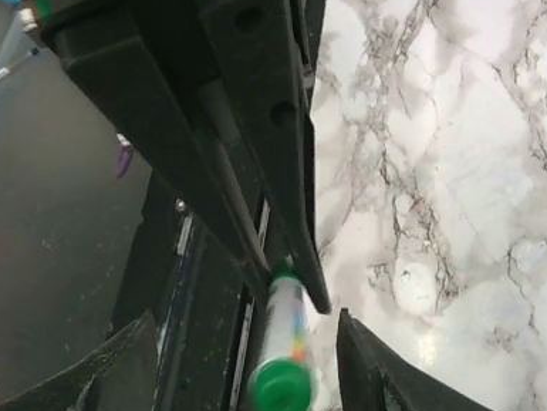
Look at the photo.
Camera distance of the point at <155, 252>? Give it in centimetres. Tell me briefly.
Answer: Looking through the camera, the point at <155, 252> is about 46.6 cm away.
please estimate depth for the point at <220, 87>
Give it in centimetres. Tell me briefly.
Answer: From the viewpoint of this photo, the point at <220, 87> is 18.7 cm away.
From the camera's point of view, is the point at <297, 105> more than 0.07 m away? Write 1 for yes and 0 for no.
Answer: 1
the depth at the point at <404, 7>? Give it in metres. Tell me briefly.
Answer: From the lens, the point at <404, 7> is about 0.472 m away.
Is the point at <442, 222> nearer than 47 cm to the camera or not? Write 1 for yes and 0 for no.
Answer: 1
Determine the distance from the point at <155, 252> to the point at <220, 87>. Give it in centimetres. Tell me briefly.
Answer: A string stretched from the point at <155, 252> to the point at <220, 87> would measure 30.1 cm.
